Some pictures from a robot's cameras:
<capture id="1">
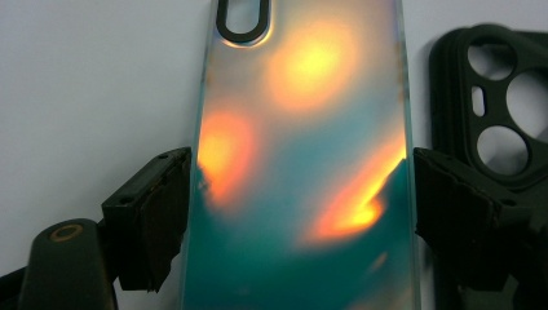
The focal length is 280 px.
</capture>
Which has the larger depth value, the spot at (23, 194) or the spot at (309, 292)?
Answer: The spot at (23, 194) is more distant.
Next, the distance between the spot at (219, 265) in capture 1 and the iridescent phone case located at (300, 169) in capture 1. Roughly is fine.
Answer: roughly 4 centimetres
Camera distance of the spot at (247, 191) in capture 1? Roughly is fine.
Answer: Around 9 centimetres.
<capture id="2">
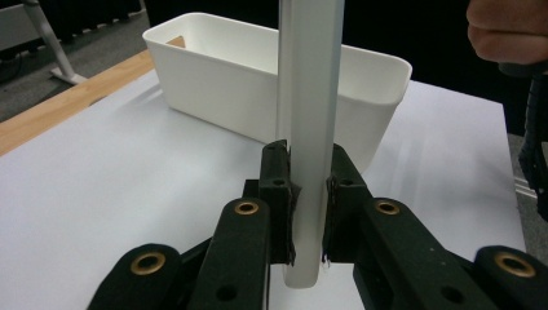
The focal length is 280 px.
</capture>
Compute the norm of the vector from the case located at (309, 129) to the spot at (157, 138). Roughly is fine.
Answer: Around 29 centimetres.
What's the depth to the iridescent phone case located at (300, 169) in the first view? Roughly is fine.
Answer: 9 centimetres, roughly.
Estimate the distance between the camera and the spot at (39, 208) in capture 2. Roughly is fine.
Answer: Approximately 25 centimetres.
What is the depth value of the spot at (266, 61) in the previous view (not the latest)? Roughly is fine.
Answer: Roughly 10 centimetres.
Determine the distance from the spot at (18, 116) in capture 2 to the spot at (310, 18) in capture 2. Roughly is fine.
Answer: Approximately 48 centimetres.
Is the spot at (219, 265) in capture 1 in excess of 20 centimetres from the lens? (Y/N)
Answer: N
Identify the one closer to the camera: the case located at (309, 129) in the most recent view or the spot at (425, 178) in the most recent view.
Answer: Going with the case located at (309, 129) in the most recent view.
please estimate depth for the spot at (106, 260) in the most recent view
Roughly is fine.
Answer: Depth: 22 centimetres.
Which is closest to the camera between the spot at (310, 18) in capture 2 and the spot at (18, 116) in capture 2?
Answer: The spot at (310, 18) in capture 2 is closer.
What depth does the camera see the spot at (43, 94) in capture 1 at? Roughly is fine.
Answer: The spot at (43, 94) in capture 1 sits about 12 centimetres away.
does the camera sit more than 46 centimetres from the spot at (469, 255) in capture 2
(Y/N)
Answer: N
